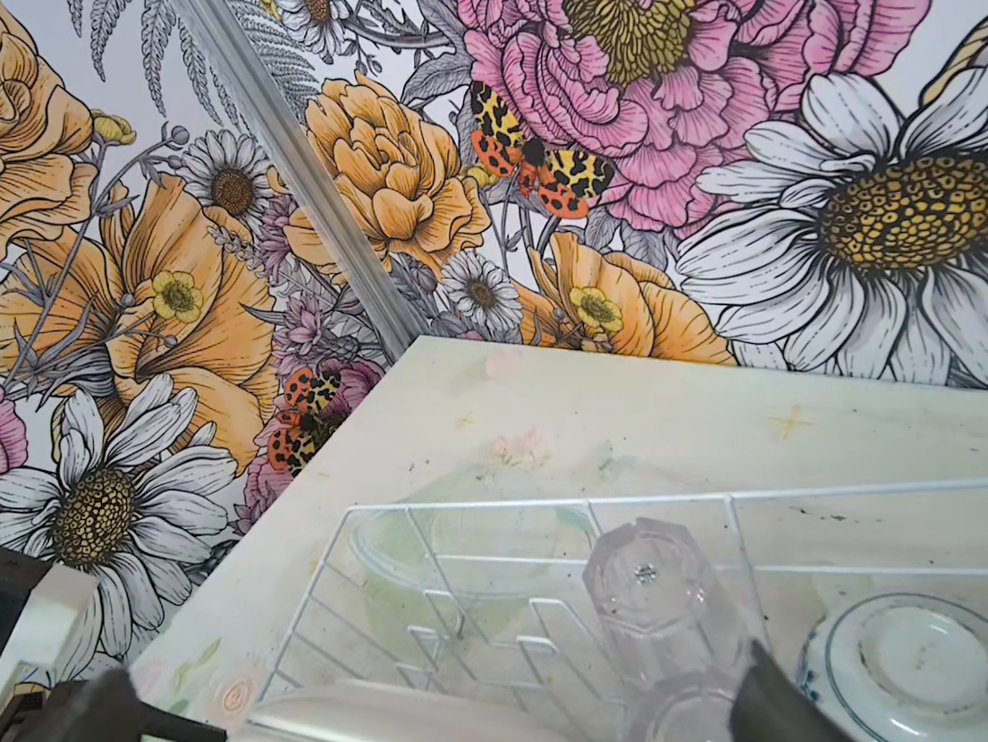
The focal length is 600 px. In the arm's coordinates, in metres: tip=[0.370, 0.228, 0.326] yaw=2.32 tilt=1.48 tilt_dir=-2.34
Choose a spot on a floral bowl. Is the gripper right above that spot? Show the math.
Floral bowl: pixel (942, 689)
Spot straight below the gripper: below the image
Offset right in the image ≈ 0.122 m
Offset up in the image ≈ 0.090 m
Image right, in the arm's axes = (cos(yaw), sin(yaw)) = (cos(2.32), sin(2.32)) = (-0.681, 0.732)
Image up, in the arm's axes = (-sin(yaw), cos(yaw)) = (-0.732, -0.681)
Move = offset right · image right + offset up · image up = 0.122 · (-0.681, 0.732) + 0.090 · (-0.732, -0.681) = (-0.149, 0.028) m
Goal = tip + move = (0.370, 0.228) + (-0.149, 0.028) = (0.221, 0.256) m
Length of the move = √((-0.149)² + 0.028²) = 0.152 m
Lined up (within 0.02 m)? 0.152 ≥ 0.02, so no
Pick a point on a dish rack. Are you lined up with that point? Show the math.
Dish rack: pixel (447, 600)
Spot straight below the gripper: below the image
Offset right in the image ≈ -0.149 m
Offset up in the image ≈ 0.282 m
Image right, in the arm's axes = (cos(yaw), sin(yaw)) = (cos(2.32), sin(2.32)) = (-0.681, 0.732)
Image up, in the arm's axes = (-sin(yaw), cos(yaw)) = (-0.732, -0.681)
Move = offset right · image right + offset up · image up = -0.149 · (-0.681, 0.732) + 0.282 · (-0.732, -0.681) = (-0.105, -0.301) m
Goal = tip + move = (0.370, 0.228) + (-0.105, -0.301) = (0.265, -0.073) m
Length of the move = √((-0.105)² + (-0.301)²) = 0.319 m
Lined up (within 0.02 m)? 0.319 ≥ 0.02, so no
